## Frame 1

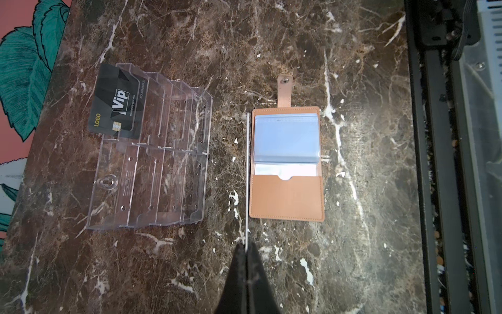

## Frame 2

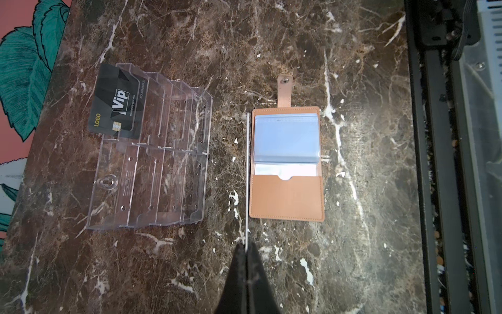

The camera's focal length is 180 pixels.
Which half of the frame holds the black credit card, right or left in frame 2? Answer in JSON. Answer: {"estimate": "left"}
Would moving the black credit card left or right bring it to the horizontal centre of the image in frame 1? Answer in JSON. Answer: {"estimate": "right"}
